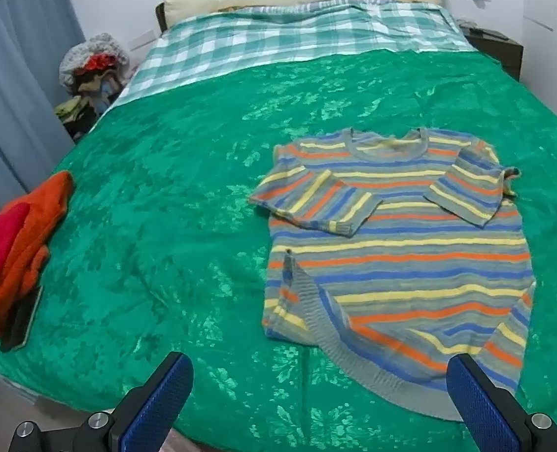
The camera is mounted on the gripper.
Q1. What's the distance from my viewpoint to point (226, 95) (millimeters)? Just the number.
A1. 887

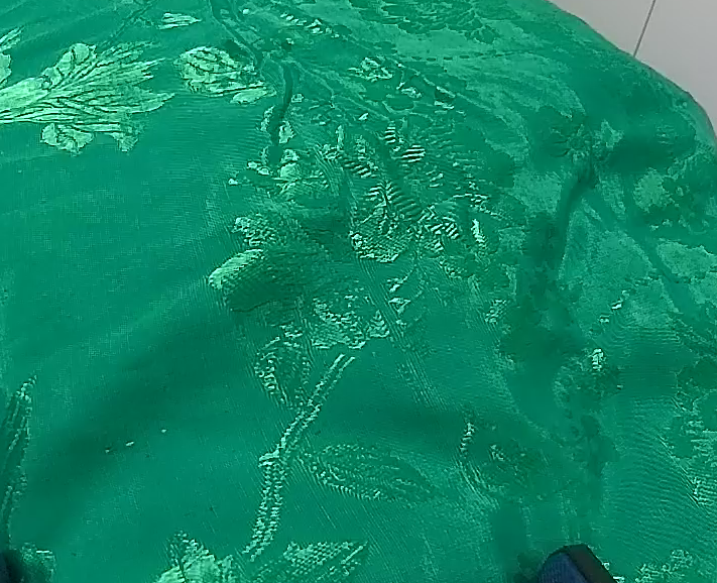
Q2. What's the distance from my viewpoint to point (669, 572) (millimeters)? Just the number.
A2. 94

